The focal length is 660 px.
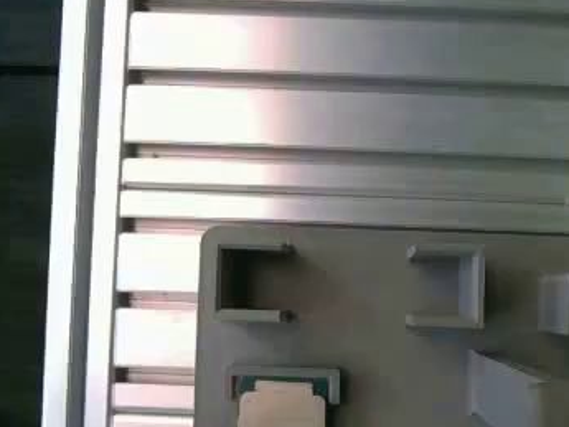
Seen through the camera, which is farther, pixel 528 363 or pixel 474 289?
pixel 528 363

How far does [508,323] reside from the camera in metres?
0.325

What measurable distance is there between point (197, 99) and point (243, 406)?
164 mm

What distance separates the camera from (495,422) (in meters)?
0.271

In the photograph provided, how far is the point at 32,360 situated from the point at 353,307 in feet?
3.472

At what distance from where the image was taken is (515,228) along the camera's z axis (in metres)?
0.337

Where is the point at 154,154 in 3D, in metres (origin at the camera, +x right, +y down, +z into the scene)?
(-0.069, -0.031, 0.367)

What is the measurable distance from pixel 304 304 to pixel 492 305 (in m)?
0.097

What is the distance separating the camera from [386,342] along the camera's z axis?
330 millimetres

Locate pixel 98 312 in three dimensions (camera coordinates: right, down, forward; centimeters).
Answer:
(-9.8, 5.3, 35.5)

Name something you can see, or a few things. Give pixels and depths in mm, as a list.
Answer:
- fixture (551, 272): 326 mm

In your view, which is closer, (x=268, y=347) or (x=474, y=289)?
(x=474, y=289)

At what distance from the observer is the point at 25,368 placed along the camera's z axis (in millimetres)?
1238

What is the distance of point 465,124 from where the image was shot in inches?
13.68

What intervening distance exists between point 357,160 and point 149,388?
164mm

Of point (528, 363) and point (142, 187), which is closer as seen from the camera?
point (528, 363)

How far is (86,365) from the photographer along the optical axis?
1.171 ft

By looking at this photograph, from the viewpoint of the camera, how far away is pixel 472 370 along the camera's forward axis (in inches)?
12.72
